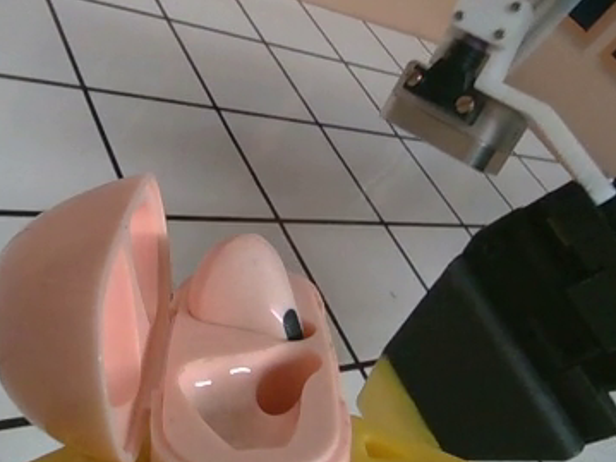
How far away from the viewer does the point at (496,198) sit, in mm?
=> The depth is 630 mm.
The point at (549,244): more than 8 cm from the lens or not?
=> yep
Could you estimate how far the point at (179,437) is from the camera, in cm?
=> Maybe 6.4 cm.
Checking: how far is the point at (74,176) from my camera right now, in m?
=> Estimated at 0.336 m.
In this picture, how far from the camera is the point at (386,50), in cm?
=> About 73.9 cm from the camera.
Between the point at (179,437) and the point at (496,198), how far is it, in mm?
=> Just about 596 mm.
